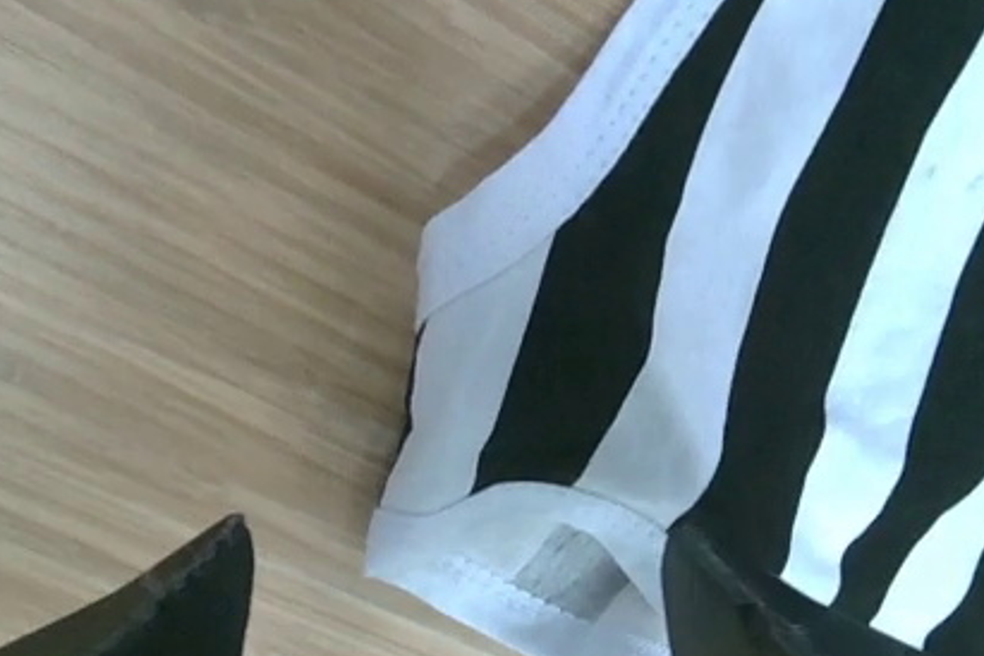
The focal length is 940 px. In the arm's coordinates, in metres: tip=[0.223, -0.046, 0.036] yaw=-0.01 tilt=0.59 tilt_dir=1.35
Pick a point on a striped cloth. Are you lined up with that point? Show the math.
Striped cloth: at (858, 286)
Spot straight below the gripper: (448, 494)
Gap right in the image ≈ 0.073 m
Gap up in the image ≈ 0.038 m
Image right, in the arm's axes = (cos(yaw), sin(yaw)) = (cos(-0.01), sin(-0.01)) = (1.000, -0.010)
Image up, in the arm's axes = (-sin(yaw), cos(yaw)) = (0.010, 1.000)
Move = gap right × image right + gap up × image up = 0.073 × (1.000, -0.010) + 0.038 × (0.010, 1.000) = (0.073, 0.037) m
Goal = tip + move = (0.223, -0.046) + (0.073, 0.037) = (0.296, -0.009) m
Distance to move = √(0.073² + 0.037²) = 0.082 m
Lined up (within 0.02 m)? 0.082 ≥ 0.02, so no
